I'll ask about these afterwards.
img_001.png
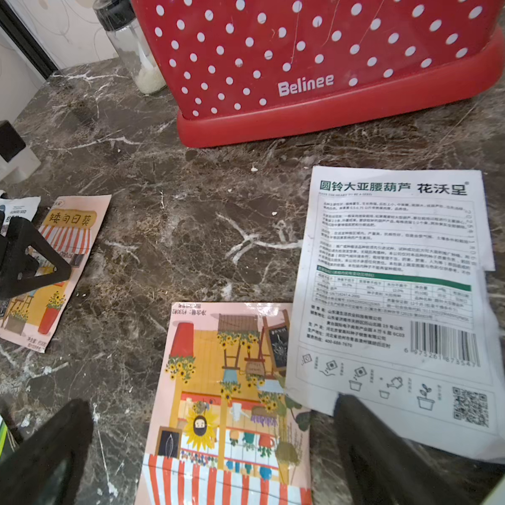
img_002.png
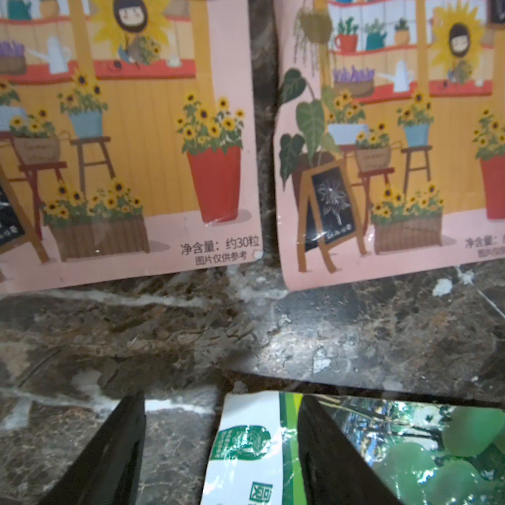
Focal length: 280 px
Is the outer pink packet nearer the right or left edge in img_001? Left
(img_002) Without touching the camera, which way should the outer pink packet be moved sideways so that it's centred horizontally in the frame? Left
